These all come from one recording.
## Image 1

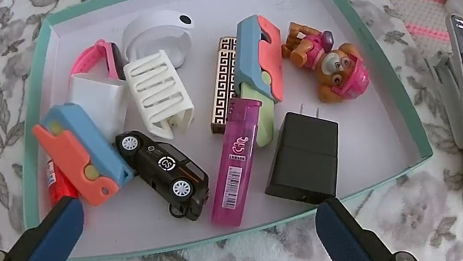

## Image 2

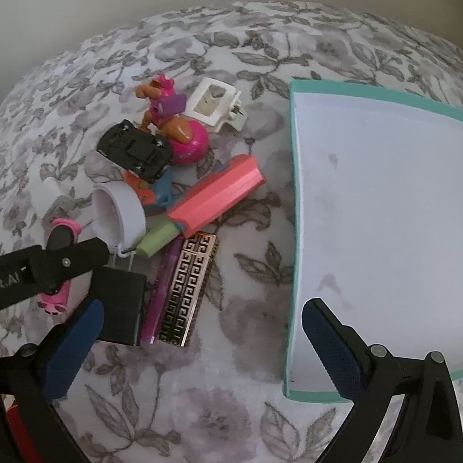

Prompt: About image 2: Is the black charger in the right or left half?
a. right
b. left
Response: b.

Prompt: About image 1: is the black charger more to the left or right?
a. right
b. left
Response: a.

